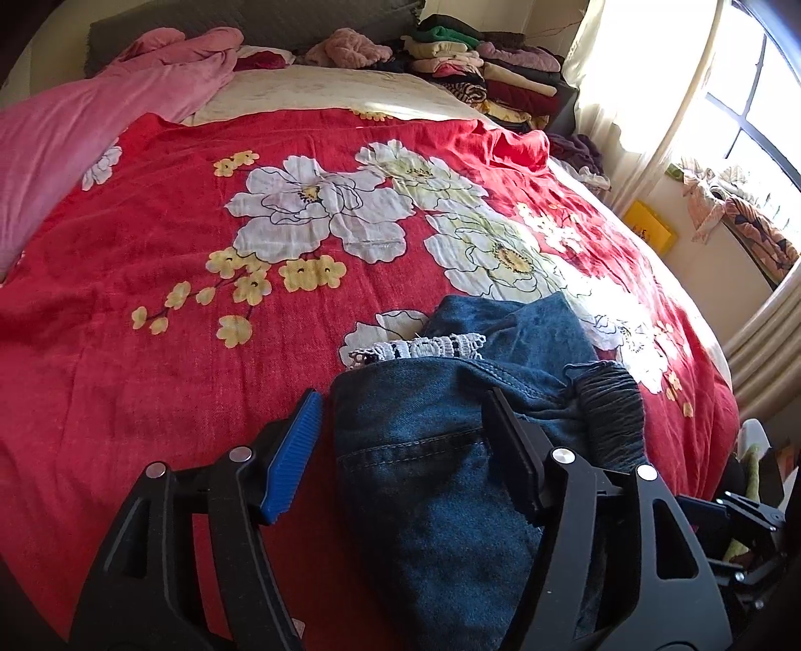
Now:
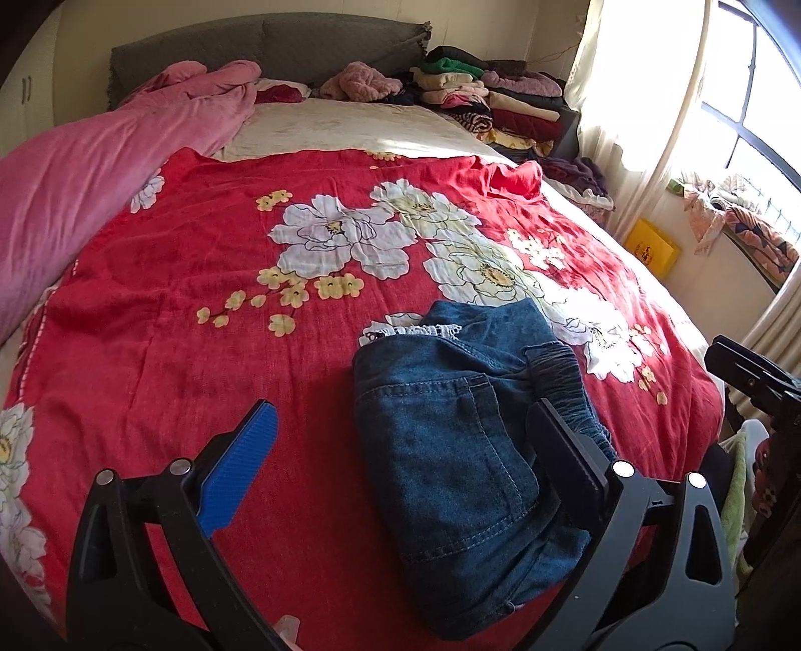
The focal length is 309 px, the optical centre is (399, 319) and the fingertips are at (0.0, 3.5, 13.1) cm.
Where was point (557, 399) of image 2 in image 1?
[615, 446]
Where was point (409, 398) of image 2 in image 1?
[420, 464]
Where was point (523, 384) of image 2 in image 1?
[574, 425]
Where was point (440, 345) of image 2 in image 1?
[461, 372]
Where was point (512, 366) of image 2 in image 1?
[550, 391]
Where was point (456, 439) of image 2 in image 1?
[487, 515]
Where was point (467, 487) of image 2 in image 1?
[501, 579]
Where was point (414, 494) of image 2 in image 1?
[429, 597]
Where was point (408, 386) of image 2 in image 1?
[417, 445]
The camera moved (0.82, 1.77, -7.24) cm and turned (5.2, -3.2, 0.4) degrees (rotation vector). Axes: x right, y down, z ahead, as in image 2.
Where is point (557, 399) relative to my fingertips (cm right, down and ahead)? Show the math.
In image 1: (615, 446)
Lens distortion: too large to triangulate
Estimated depth ≈ 17.2 cm
Right of the camera ≈ 10.0 cm
Down from the camera ≈ 5.1 cm
From the fingertips = (right, down, depth) - fingertips = (10.0, 5.1, 17.2) - (0.0, 3.5, 13.1) = (10.0, 1.6, 4.1) cm
Between the fingers? no
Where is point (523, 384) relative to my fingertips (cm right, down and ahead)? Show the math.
In image 1: (574, 425)
Lens distortion: too large to triangulate
Estimated depth ≈ 18.5 cm
Right of the camera ≈ 8.0 cm
Down from the camera ≈ 4.2 cm
From the fingertips = (right, down, depth) - fingertips = (8.0, 4.2, 18.5) - (0.0, 3.5, 13.1) = (8.0, 0.7, 5.4) cm
Between the fingers? no
